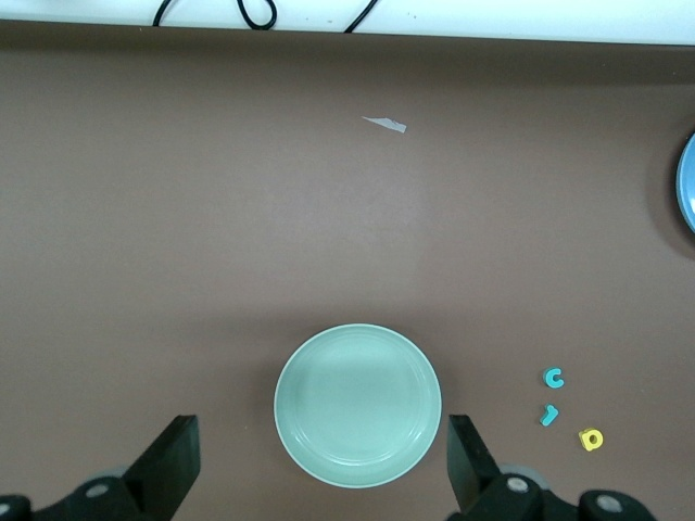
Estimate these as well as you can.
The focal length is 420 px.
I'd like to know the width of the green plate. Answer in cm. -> roughly 19.6 cm
